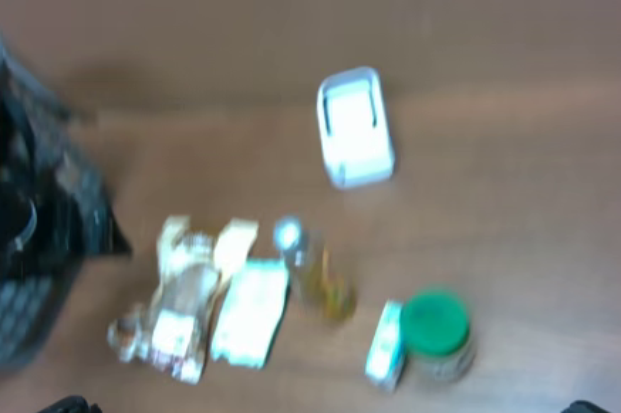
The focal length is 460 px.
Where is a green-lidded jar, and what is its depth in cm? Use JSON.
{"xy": [434, 312], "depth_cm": 43.9}
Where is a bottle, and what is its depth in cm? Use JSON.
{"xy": [323, 290], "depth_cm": 49.4}
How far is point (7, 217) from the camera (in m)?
0.420
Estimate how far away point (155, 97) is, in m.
0.910
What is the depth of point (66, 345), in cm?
68.1
